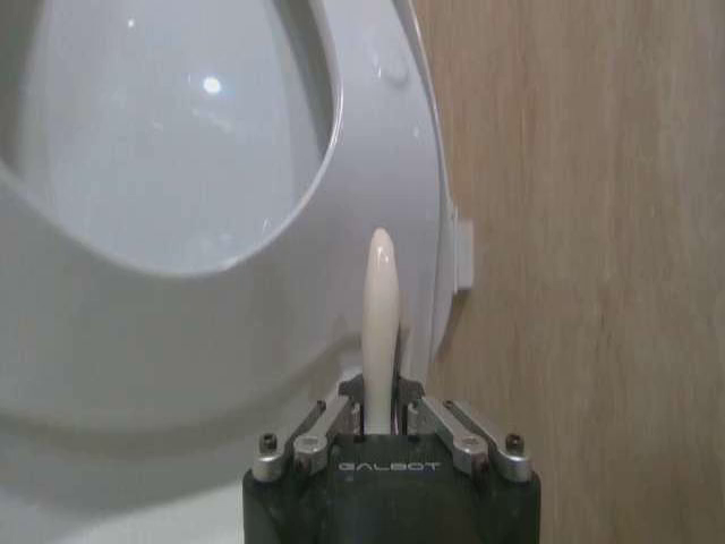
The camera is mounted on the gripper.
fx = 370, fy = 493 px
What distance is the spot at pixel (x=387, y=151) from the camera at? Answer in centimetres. 26.7
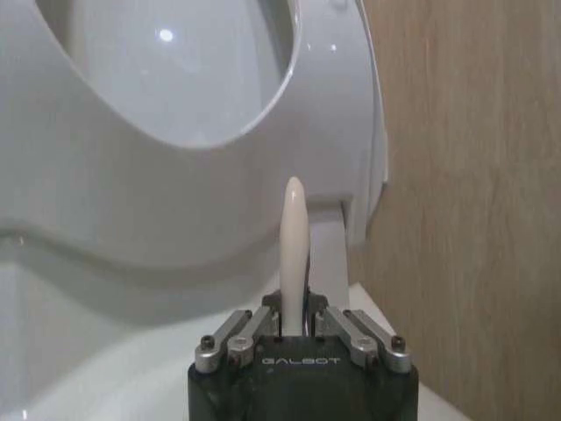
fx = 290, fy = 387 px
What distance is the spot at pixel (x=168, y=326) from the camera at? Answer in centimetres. 24.5
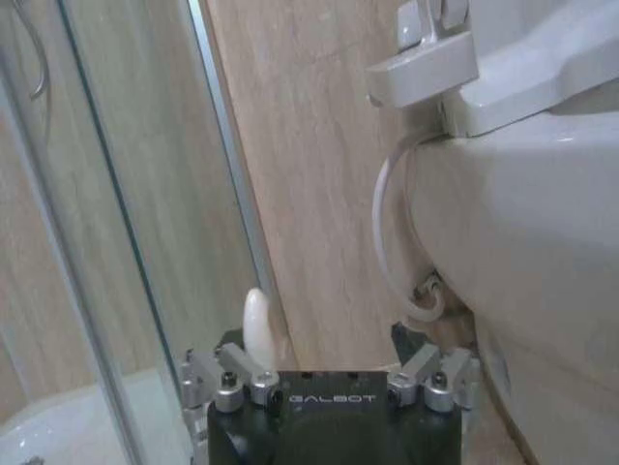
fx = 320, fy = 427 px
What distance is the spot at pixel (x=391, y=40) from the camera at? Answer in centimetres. 67.4
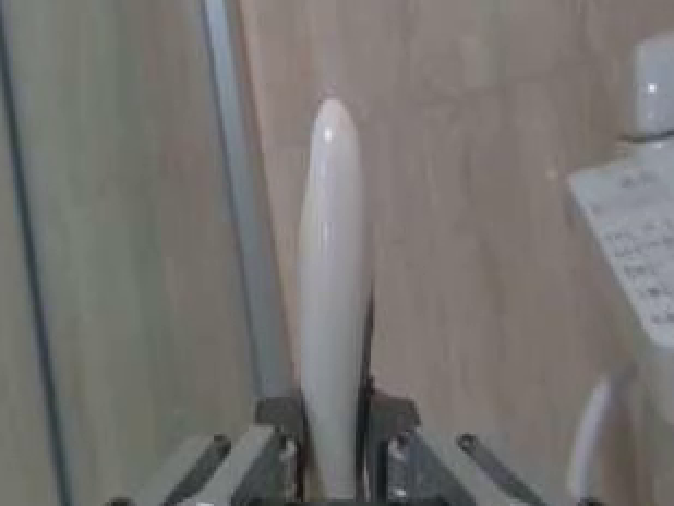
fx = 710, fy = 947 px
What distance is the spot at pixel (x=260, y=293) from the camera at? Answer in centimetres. 76.3
